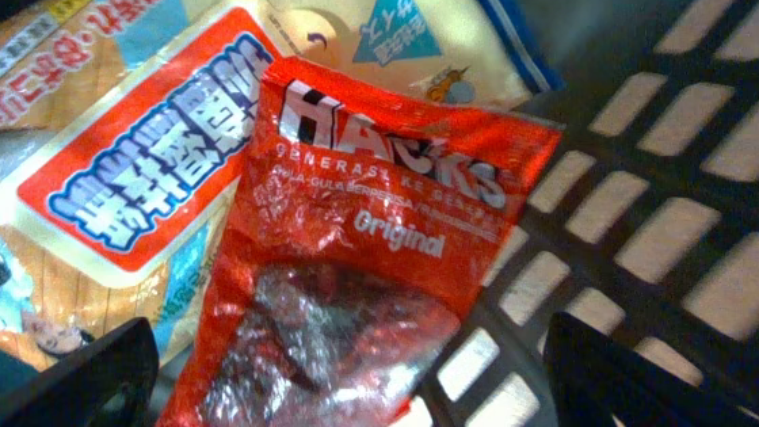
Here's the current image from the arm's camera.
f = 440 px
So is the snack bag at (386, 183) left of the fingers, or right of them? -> Looks like right.
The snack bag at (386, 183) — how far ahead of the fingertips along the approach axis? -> Looks like 5.0 cm.
